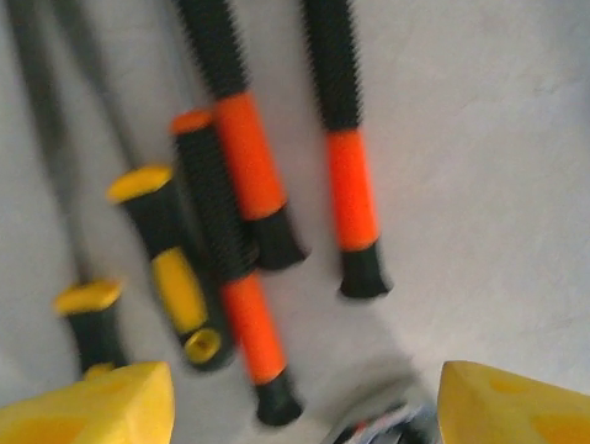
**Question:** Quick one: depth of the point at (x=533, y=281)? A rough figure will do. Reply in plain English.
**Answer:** The distance from the camera to the point at (x=533, y=281) comes out to 16 centimeters.

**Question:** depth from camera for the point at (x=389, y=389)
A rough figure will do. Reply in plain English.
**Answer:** The estimated depth of the point at (x=389, y=389) from the camera is 16 centimeters.

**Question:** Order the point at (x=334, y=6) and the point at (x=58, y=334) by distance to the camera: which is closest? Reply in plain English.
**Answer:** When the point at (x=334, y=6) and the point at (x=58, y=334) are compared by distance to the camera, the closer is the point at (x=334, y=6).

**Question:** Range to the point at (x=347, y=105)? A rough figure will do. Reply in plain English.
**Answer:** The estimated depth of the point at (x=347, y=105) from the camera is 13 centimeters.

